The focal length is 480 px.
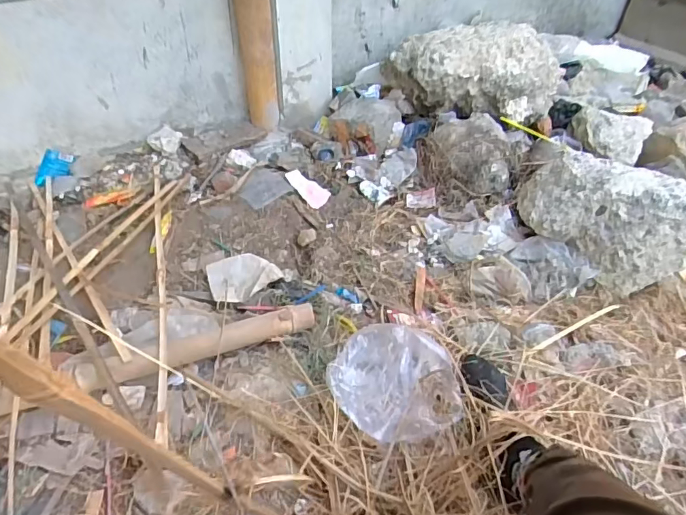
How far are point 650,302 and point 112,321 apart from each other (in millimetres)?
1084

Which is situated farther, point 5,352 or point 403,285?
point 403,285

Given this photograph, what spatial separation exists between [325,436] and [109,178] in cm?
93.2

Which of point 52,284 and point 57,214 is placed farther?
point 57,214

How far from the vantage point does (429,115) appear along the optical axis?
4.453ft

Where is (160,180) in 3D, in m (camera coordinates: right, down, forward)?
(-0.468, -0.196, 1.242)

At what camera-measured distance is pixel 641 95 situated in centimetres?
141.5

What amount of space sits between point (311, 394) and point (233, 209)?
0.558m

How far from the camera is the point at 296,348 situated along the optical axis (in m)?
0.890

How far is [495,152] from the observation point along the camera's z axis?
1.176 m

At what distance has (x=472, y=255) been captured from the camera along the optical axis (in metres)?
1.083

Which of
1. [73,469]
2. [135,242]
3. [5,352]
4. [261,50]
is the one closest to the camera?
[5,352]

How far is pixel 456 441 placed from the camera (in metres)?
0.703

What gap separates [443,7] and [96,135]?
109.0 centimetres

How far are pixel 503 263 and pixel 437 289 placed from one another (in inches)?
6.12

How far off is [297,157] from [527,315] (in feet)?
2.374

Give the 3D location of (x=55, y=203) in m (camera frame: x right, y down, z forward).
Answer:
(-0.717, -0.135, 1.210)

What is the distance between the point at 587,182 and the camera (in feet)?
3.274

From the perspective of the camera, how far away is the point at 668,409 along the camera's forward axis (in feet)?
2.694

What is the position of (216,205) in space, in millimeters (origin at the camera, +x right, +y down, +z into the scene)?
(-314, -128, 1196)

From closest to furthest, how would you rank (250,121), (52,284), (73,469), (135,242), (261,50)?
(73,469), (52,284), (135,242), (261,50), (250,121)

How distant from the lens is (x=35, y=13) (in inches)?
41.33

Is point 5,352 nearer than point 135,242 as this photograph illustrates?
Yes
